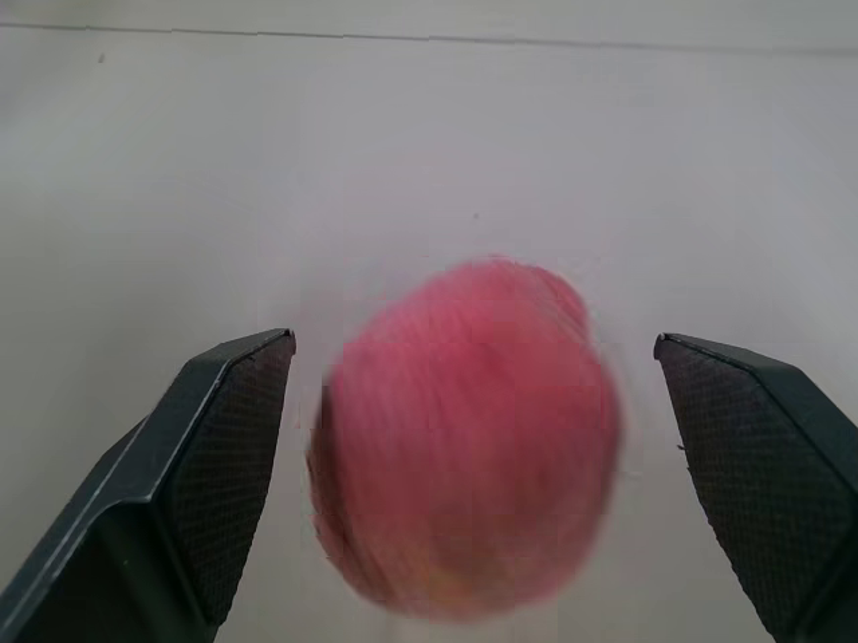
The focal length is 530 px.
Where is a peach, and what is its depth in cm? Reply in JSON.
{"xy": [471, 436], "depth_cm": 7.6}
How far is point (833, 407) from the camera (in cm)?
6.5
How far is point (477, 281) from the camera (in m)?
0.093
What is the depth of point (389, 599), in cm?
7.9
